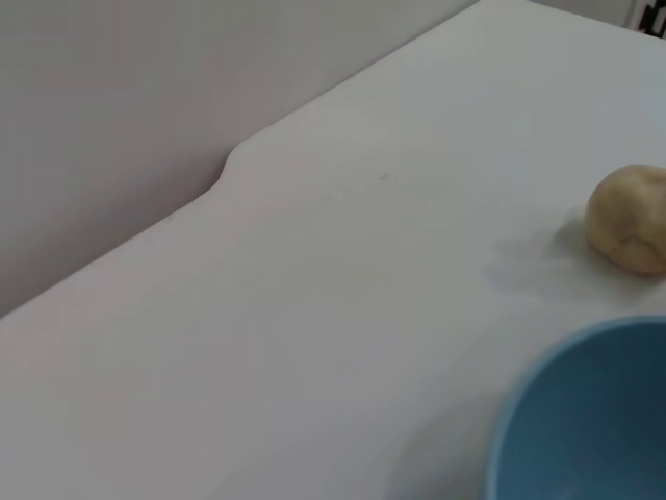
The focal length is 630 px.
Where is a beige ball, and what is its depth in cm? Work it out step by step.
Pixel: (630, 219)
Opposite edges: (625, 167), (625, 270)
Span in pixels = 270 - 167 = 103 px
Physical span ≈ 5.6 cm
Distance from the camera = focal length * physical span / span in pixels = 630 * 5.6 / 103 = 34.3 cm
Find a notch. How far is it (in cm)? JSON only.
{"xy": [224, 172], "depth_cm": 42.3}
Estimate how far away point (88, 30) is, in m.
0.308
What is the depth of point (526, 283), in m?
0.349
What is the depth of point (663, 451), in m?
0.257
